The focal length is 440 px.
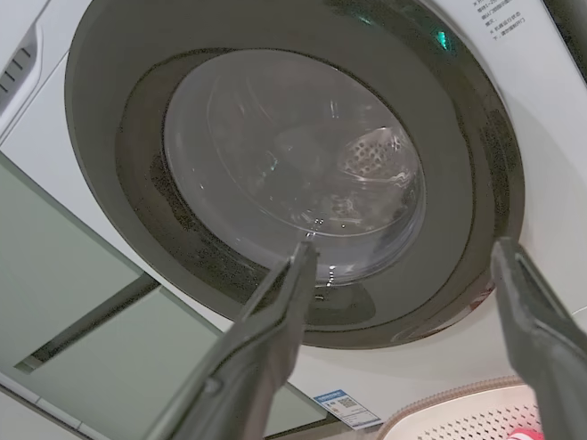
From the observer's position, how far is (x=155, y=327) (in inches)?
30.14

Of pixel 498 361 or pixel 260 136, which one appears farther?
pixel 498 361

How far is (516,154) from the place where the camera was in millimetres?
343

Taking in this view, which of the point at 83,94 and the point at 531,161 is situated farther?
the point at 83,94

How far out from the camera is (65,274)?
2.399 feet

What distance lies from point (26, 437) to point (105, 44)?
0.97 metres

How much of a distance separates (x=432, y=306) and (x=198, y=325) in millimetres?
384

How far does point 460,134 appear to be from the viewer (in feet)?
1.19

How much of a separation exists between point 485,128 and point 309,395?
0.59m

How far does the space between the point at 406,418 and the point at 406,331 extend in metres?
0.14

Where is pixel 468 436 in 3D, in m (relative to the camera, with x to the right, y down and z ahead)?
(0.235, 0.298, 0.578)

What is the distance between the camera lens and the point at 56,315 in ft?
2.69

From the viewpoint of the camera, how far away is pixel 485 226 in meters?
0.41

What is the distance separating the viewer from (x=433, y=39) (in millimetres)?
315

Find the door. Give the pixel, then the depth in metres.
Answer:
(294, 146), 0.502 metres

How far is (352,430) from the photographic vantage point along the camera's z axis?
0.88m

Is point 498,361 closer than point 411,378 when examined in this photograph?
Yes

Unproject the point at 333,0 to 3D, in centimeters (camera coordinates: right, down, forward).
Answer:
(2.9, -17.0, 32.8)
